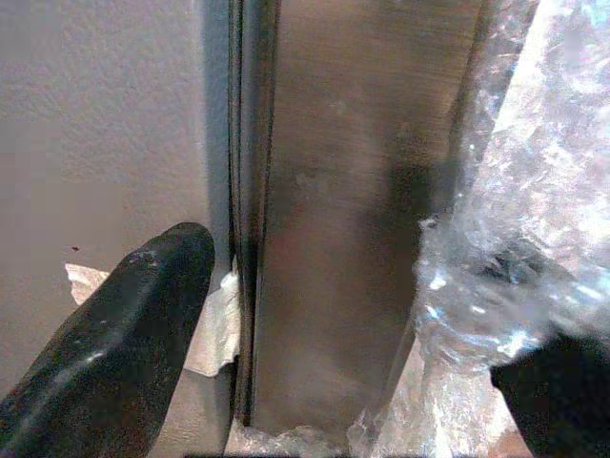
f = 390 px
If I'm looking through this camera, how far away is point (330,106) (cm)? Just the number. 8.5
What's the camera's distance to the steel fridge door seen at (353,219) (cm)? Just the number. 9.7
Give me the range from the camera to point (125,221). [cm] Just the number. 10.2
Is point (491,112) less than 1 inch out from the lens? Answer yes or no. No
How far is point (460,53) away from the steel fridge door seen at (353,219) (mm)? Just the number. 43
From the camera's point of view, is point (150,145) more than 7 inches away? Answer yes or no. No
